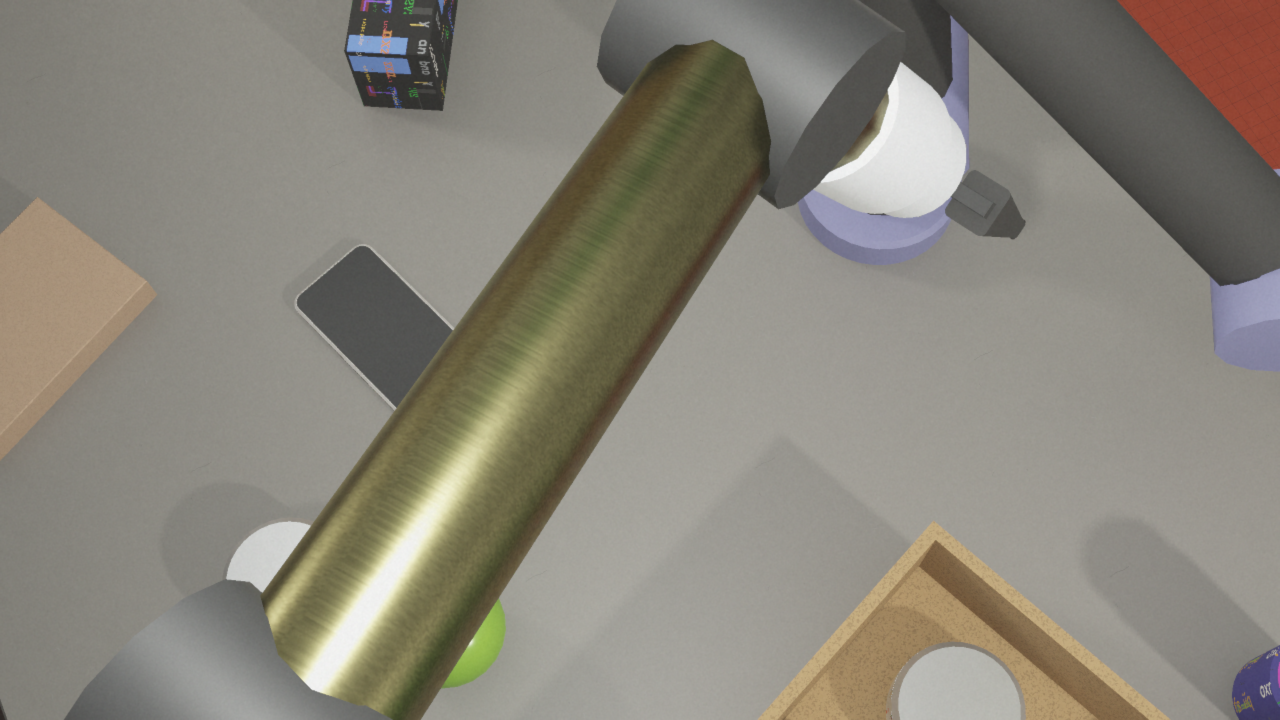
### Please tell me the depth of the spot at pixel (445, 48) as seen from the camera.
119.3 cm

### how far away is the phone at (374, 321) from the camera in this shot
113.1 cm

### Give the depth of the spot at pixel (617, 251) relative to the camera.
50.9 cm

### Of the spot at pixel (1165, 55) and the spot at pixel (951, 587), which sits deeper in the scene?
The spot at pixel (951, 587)

